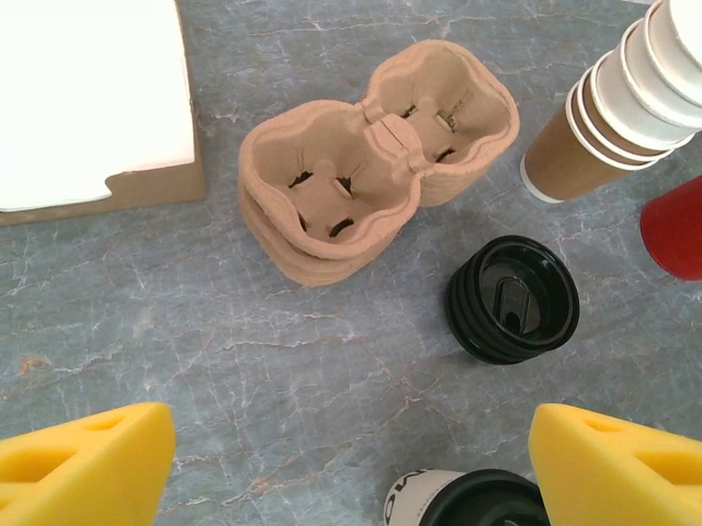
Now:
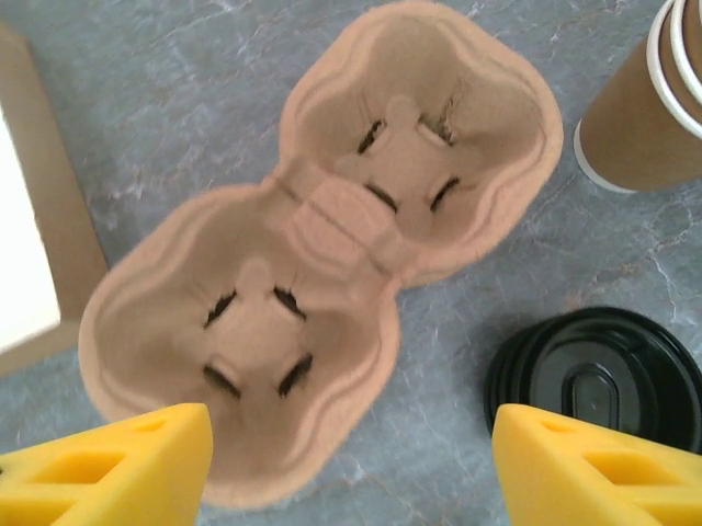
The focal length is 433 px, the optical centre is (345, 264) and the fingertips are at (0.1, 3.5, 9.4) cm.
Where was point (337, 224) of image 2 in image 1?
[394, 135]
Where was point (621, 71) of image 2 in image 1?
[552, 121]
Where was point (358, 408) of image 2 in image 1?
[393, 224]
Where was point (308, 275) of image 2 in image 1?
[370, 162]
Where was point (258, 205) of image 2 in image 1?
[350, 116]
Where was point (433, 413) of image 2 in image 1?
[408, 306]
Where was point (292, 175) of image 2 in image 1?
[369, 109]
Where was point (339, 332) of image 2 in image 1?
[376, 205]
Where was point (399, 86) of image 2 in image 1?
[429, 90]
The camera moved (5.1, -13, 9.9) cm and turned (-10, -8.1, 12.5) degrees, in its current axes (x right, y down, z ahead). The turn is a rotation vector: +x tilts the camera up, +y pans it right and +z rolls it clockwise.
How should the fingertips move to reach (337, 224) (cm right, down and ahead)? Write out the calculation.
Same point in image 1: (394, 135)
Lens distortion: small
With the camera's turn undone = (394, 135) rotated by (10, 8.1, -12.5) degrees = (422, 28)
Shift in y = 28 - 224 = -196 px
Pixels from centre = 28 - 264 = -236 px
Depth = (focal length * move down - pixels from centre * move ahead) / shift = (433 * (-13) - (-236) * 9.9) / (-196) = (-5629 - (-2336.4)) / (-196) = -3292.6 / (-196) = 16.8 cm
Right of the camera = (x - centre x) * depth / focal length = (337 - 345) * 16.8 / 433 = -0.3 cm
Down from the camera = (y - centre y) * depth / focal length = (224 - 264) * 16.8 / 433 = -1.6 cm
From the fingertips = (right, down, depth) - fingertips = (-0.3, -1.6, 16.8) - (0.1, 3.5, 9.4) = (-0.4, -5.1, 7.4) cm
Between the fingers? no
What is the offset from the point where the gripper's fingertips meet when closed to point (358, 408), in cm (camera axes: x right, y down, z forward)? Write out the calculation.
Same point in image 1: (393, 224)
Lens distortion: small
With the camera's turn undone = (393, 224) rotated by (10, 8.1, -12.5) degrees = (440, 127)
Shift in y = 127 - 408 = -281 px
Pixels from centre = 127 - 264 = -137 px
Depth = (focal length * move down - pixels from centre * move ahead) / shift = (433 * (-13) - (-137) * 9.9) / (-281) = (-5629 - (-1356.3)) / (-281) = -4272.7 / (-281) = 15.2 cm
Right of the camera = (x - centre x) * depth / focal length = (358 - 345) * 15.2 / 433 = 0.5 cm
Down from the camera = (y - centre y) * depth / focal length = (408 - 264) * 15.2 / 433 = 5.1 cm
From the fingertips = (right, down, depth) - fingertips = (0.5, 5.1, 15.2) - (0.1, 3.5, 9.4) = (0.4, 1.6, 5.8) cm
Between the fingers? no
